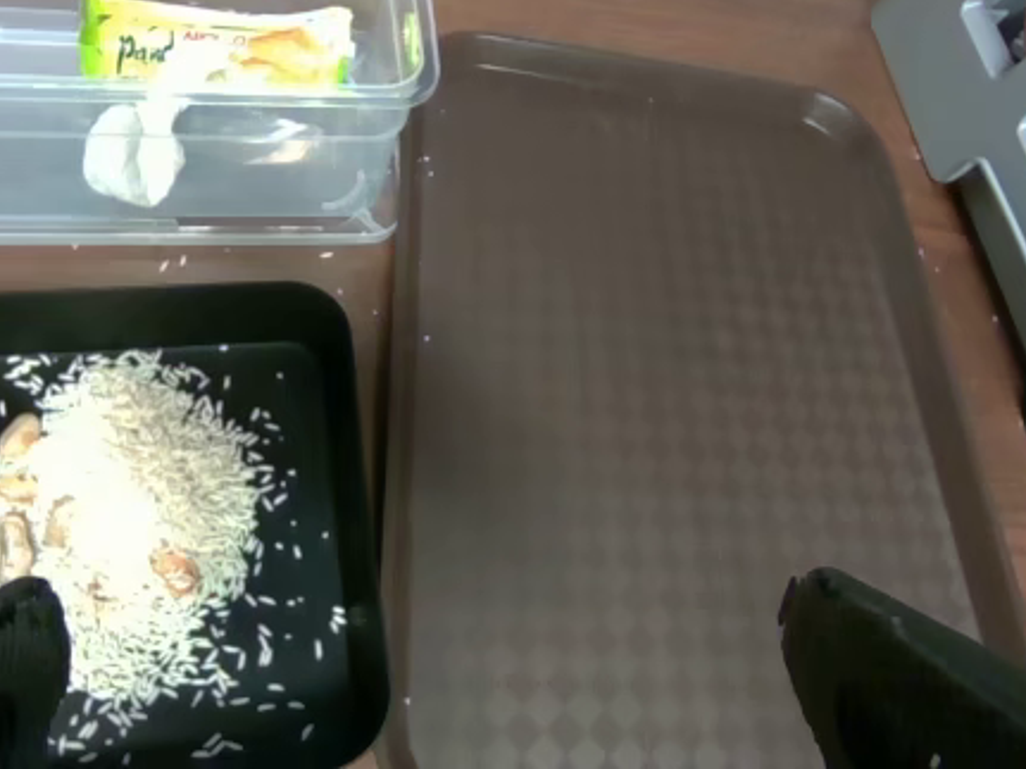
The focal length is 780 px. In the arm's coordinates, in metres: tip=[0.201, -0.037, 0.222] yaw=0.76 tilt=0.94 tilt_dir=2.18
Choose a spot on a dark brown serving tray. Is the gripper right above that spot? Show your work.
Dark brown serving tray: at (677, 432)
Going straight down, the gripper lands at: (297, 690)
Gap right in the picture ≈ 0.174 m
Gap up in the picture ≈ 0.118 m
Picture right, in the arm's axes = (cos(yaw), sin(yaw)) = (cos(0.76), sin(0.76)) = (0.725, 0.689)
Picture up, in the arm's axes = (-sin(yaw), cos(yaw)) = (-0.689, 0.725)
Move = gap right * picture right + gap up * picture up = 0.174 * (0.725, 0.689) + 0.118 * (-0.689, 0.725) = (0.045, 0.205) m
Target = tip + move = (0.201, -0.037) + (0.045, 0.205) = (0.246, 0.168) m
Distance to move = sqrt(0.045^2 + 0.205^2) = 0.210 m
Lined up (within 0.02 m)? 0.210 >= 0.02, so no
